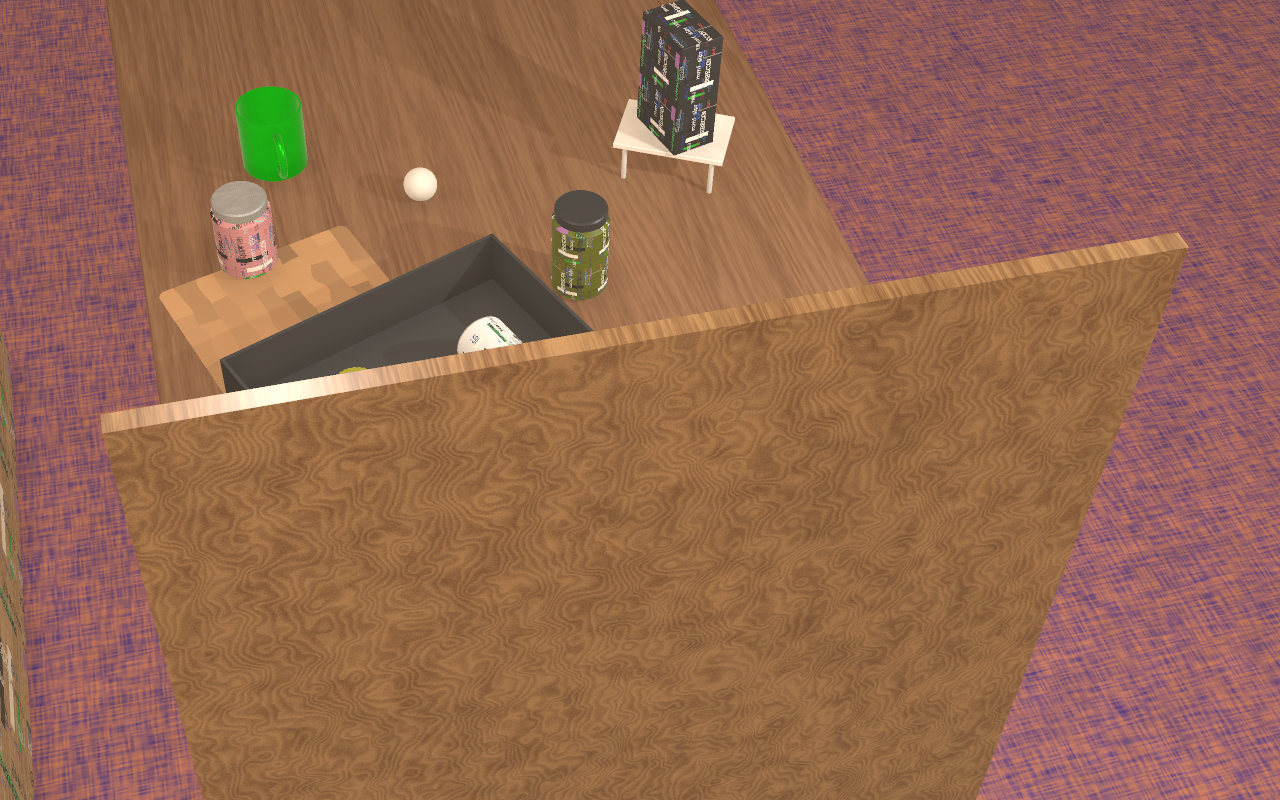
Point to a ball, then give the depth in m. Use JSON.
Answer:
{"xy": [420, 184], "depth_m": 2.232}

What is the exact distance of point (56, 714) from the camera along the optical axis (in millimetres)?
2728

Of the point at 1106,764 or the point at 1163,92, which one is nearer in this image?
the point at 1106,764

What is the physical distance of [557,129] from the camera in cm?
238.3

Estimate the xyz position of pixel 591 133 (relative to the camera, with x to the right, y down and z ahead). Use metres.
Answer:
(-0.068, -0.375, 2.381)

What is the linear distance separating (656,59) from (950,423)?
2.715 feet

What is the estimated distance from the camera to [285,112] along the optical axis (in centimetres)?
229.3

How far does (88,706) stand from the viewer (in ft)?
8.99

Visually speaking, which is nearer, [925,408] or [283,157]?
[925,408]

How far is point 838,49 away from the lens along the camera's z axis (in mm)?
4075

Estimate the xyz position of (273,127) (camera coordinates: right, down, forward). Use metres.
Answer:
(-0.480, -0.357, 2.213)

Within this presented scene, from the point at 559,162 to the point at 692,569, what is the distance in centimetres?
87.9

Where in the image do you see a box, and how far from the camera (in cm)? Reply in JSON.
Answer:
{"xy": [679, 76], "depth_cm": 216.3}

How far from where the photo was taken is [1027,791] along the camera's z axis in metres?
2.72

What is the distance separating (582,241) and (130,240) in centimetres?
173.6

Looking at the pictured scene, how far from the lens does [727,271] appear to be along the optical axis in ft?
7.22

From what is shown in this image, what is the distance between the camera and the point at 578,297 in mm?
2139

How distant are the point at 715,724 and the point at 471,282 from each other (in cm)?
65.3

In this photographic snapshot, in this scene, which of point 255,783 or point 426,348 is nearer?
point 255,783
